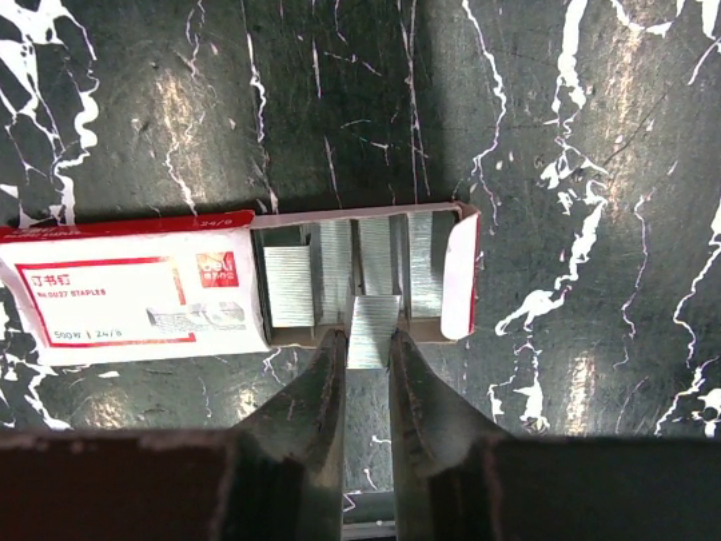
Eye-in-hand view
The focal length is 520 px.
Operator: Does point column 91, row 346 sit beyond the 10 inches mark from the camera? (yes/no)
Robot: no
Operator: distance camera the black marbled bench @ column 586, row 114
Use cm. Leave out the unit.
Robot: 13.1
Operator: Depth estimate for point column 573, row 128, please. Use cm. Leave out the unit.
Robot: 13.3
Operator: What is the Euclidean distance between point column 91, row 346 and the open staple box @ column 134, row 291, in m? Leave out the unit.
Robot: 0.024
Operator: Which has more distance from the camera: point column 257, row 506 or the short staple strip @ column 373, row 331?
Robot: short staple strip @ column 373, row 331
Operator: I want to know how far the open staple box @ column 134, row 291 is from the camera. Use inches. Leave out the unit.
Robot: 5.5
